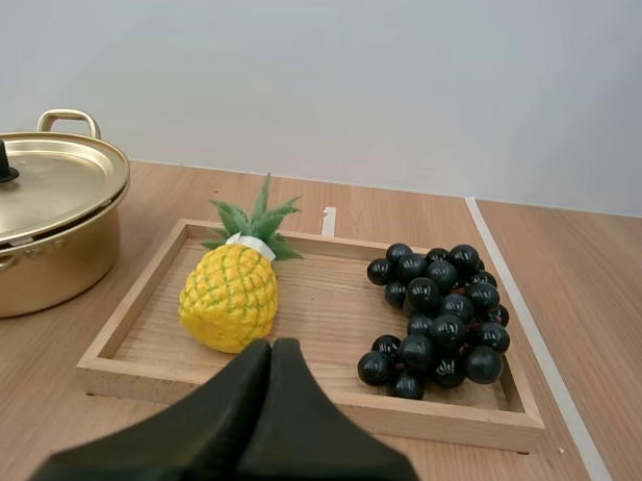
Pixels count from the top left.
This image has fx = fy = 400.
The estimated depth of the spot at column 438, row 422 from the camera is 0.22 m.
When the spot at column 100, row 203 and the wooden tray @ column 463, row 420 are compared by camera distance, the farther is the spot at column 100, row 203.
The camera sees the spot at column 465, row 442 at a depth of 0.23 m.
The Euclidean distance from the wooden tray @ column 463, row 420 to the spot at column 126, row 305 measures 0.22 m.
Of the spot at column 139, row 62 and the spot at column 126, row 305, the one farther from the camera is the spot at column 139, row 62.
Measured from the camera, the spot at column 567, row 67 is 0.40 m away.
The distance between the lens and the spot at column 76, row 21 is 0.41 m.
